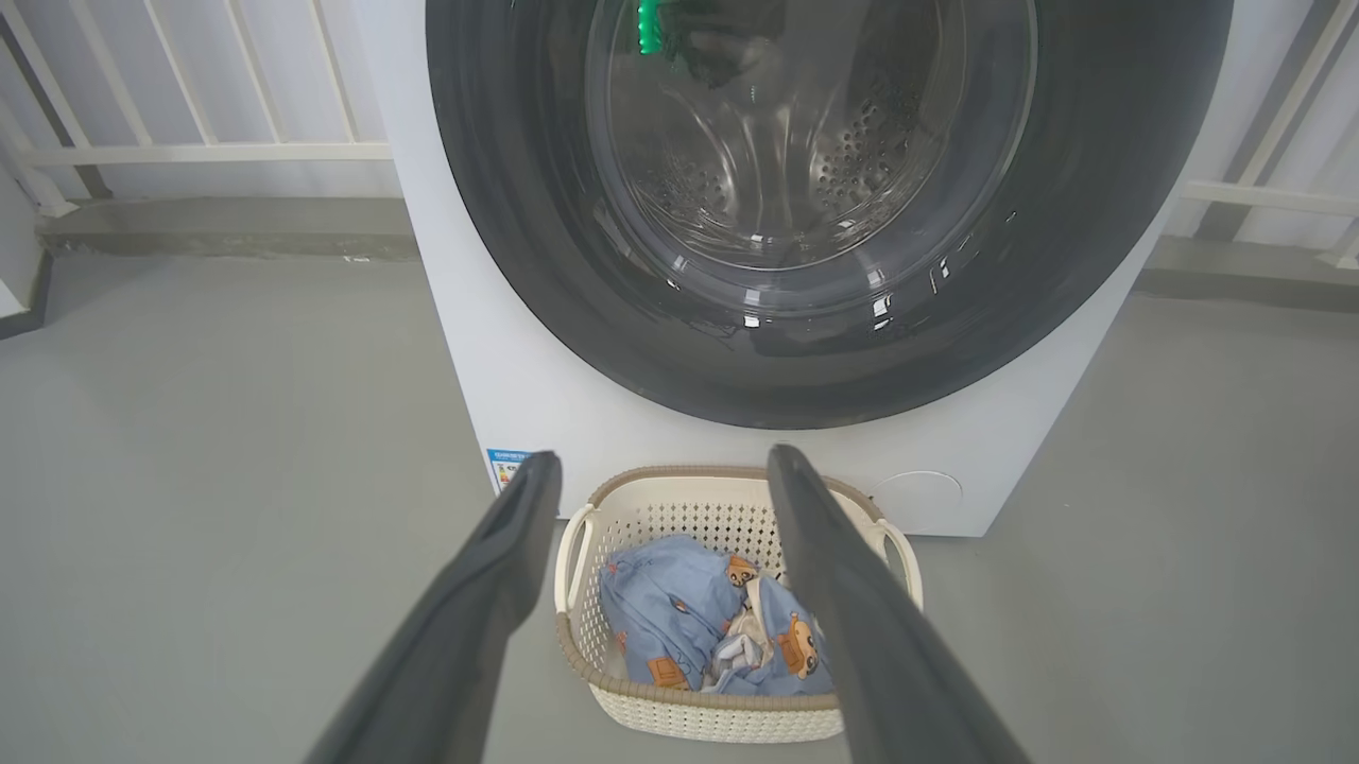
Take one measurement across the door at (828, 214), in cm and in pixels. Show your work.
Physical span ≈ 45.5 cm
Edges: (470, 214), (1153, 214)
Span in pixels = 1153 − 470 = 683 px
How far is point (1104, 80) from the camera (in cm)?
29.7
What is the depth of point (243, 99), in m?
1.14
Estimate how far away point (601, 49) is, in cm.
34.5
